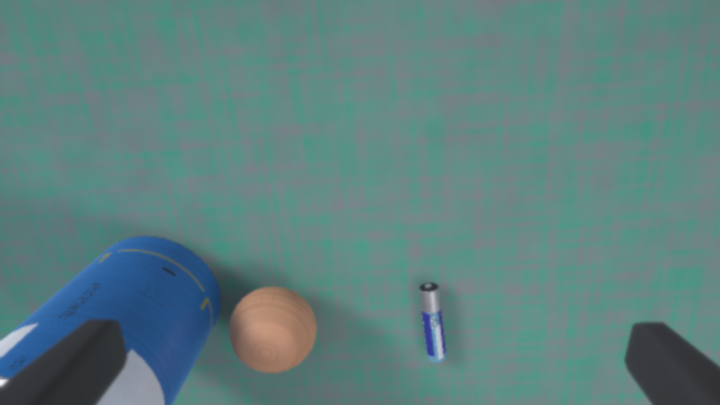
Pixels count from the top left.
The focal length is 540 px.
I'm aiming for the can located at (162, 353): left or right from here?
[1] left
[2] right
Answer: [1] left
Relative to the hand, does the ball located at (272, 329) fall on the left or right?
[1] left
[2] right
Answer: [1] left
Which one is the hand closer to, the point at (369, 271) or the point at (716, 221)?
[1] the point at (716, 221)
[2] the point at (369, 271)
Answer: [2] the point at (369, 271)
how far do the fingers have to go forward to get to the can located at (162, 353)
[1] 3.5 in
[2] 6.6 in
Answer: [1] 3.5 in
Camera frame question: should the TCP go up or down to point at the can located at (162, 353)?
[1] up
[2] down
Answer: [2] down
Is the battery located at (432, 322) at a distance of less than 4 in from the tips of the gripper fingers?
[1] No
[2] Yes
Answer: [1] No
How far in front of the end effector tip, along its axis, is the ball located at (272, 329)?
[1] 8.7 in
[2] 15.2 in
[3] 2.8 in
[4] 4.9 in
Answer: [4] 4.9 in
